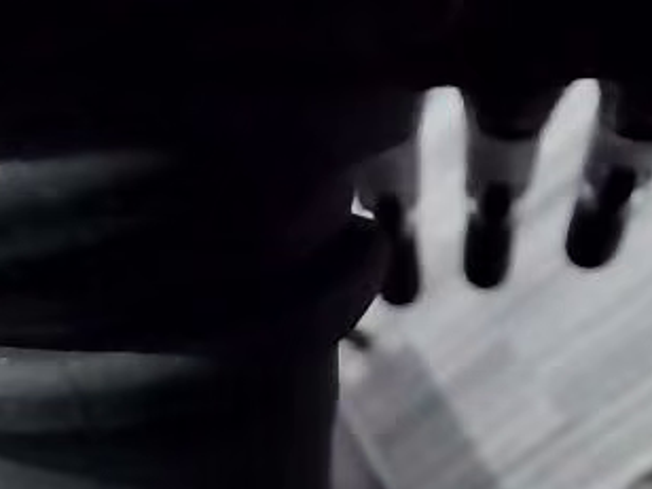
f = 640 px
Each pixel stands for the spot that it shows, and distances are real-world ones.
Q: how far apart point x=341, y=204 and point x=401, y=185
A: 6.5 centimetres.
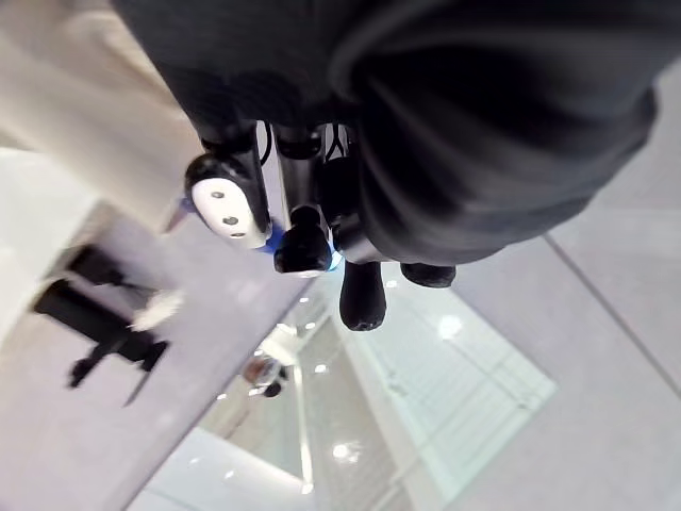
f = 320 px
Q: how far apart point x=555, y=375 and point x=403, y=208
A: 69.3 centimetres.
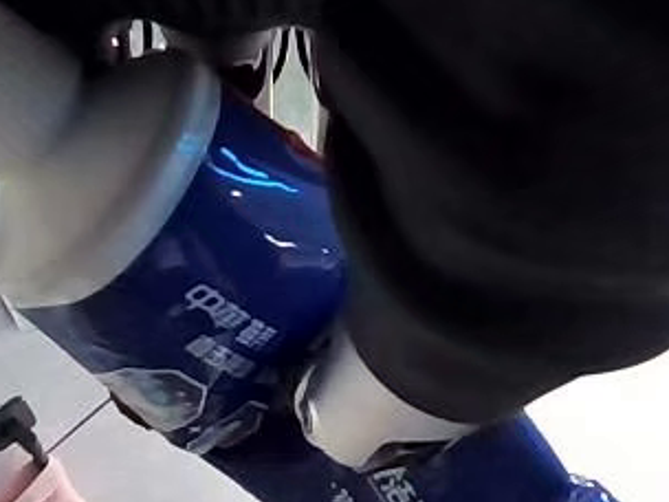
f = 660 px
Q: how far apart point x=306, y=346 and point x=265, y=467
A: 2.7 centimetres.
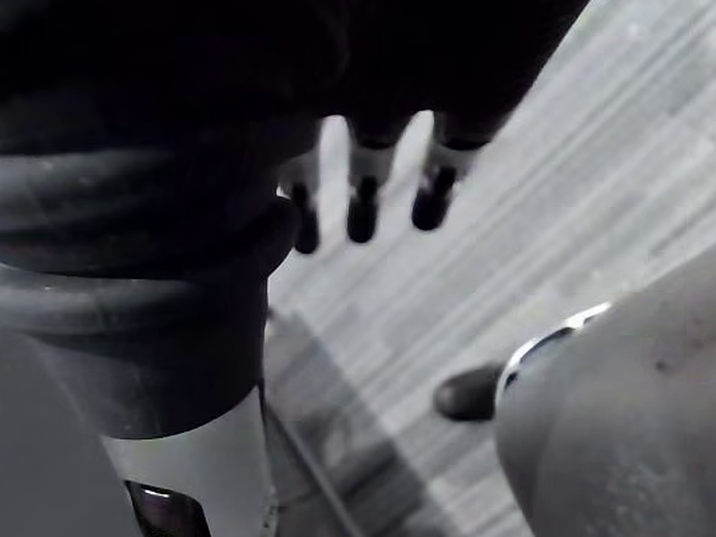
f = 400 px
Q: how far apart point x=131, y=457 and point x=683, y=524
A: 12.4 centimetres.
